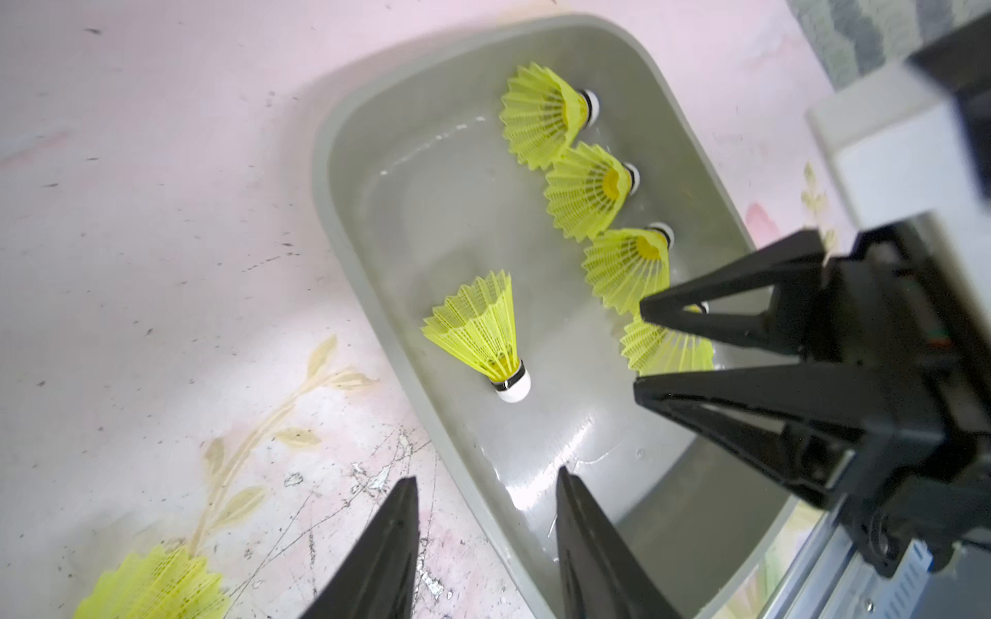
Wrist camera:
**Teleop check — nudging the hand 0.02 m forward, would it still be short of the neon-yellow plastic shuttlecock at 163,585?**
Yep

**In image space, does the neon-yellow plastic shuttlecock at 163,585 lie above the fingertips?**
Nope

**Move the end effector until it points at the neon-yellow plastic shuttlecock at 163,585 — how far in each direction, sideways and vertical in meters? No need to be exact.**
left by 0.17 and down by 0.12

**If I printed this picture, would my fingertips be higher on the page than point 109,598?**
Yep

